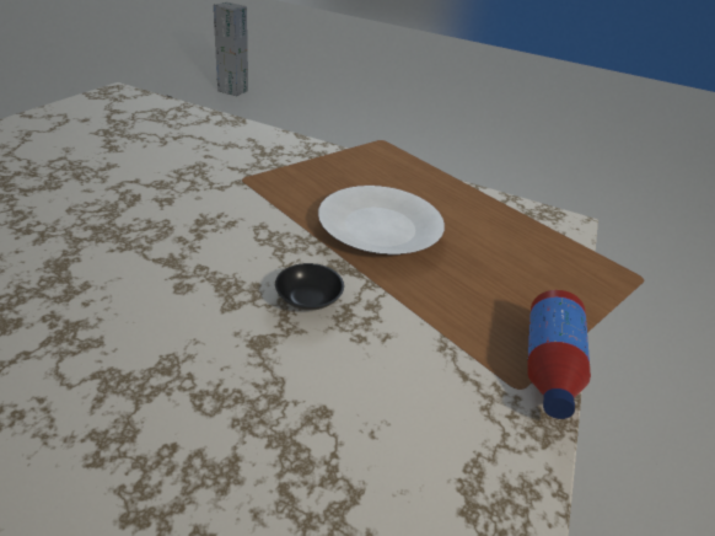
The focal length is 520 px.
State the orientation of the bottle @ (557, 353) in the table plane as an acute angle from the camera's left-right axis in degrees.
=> 72
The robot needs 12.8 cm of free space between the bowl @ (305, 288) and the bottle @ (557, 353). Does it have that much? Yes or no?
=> yes
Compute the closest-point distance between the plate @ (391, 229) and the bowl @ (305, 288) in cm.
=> 6.2
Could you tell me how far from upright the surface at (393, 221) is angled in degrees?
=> 90
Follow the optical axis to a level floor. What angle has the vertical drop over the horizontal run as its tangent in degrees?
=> 37
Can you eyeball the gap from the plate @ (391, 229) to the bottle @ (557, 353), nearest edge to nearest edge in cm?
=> 17.0
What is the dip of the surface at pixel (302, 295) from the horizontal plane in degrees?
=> 0
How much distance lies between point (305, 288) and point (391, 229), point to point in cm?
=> 19.9
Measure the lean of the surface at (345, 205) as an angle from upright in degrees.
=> 67
